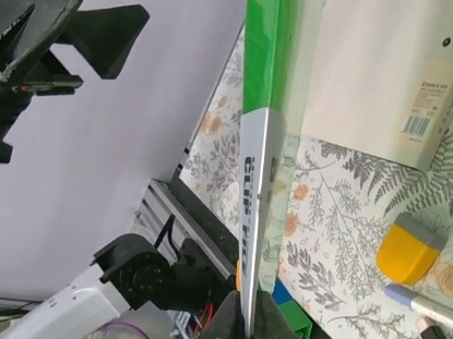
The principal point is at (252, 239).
pos of the yellow eraser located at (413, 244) relative to cam, x forward, y right, z down, in cm
=> (38.8, 13.2, 0.4)
